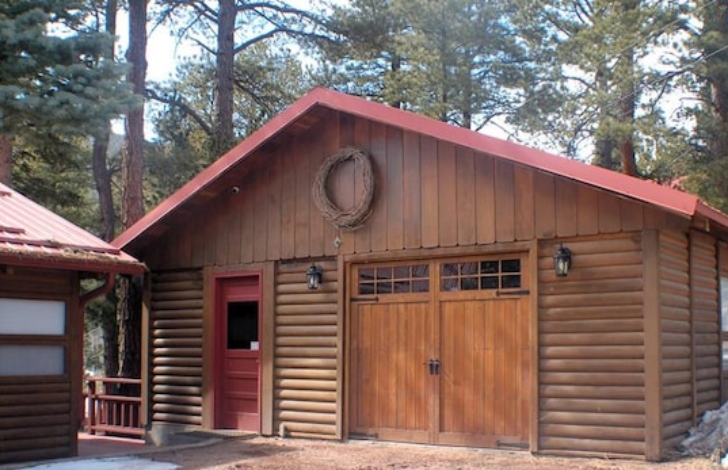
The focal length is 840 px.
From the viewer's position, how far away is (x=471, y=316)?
31.9ft

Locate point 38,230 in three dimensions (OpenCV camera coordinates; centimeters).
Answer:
(-364, -4, 955)

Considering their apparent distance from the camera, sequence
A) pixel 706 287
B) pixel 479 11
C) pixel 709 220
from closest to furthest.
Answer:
pixel 709 220 → pixel 706 287 → pixel 479 11

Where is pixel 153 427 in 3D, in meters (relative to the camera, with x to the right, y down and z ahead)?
(-3.11, 2.85, 12.55)

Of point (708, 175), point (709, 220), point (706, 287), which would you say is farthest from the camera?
point (708, 175)

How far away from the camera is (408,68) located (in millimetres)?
20883

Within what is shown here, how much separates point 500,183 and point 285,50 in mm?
16128

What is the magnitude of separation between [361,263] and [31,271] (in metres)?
3.87

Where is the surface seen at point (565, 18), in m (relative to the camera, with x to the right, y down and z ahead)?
(4.81, -5.16, 20.03)

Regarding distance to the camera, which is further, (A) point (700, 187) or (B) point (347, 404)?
(A) point (700, 187)

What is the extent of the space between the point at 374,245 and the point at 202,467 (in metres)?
3.36

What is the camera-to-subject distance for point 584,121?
18089 millimetres

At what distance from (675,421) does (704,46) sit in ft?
33.2

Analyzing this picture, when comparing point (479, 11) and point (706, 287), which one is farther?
point (479, 11)

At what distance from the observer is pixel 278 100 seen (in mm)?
20706

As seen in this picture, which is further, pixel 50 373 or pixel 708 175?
pixel 708 175

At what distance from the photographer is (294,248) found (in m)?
11.3

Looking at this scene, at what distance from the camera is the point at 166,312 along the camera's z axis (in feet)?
41.6

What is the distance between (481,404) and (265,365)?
10.8ft

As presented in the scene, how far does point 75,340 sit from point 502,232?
5.09m

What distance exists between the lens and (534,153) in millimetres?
8719

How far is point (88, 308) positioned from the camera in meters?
19.1

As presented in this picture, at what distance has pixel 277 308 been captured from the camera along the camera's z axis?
1146 cm
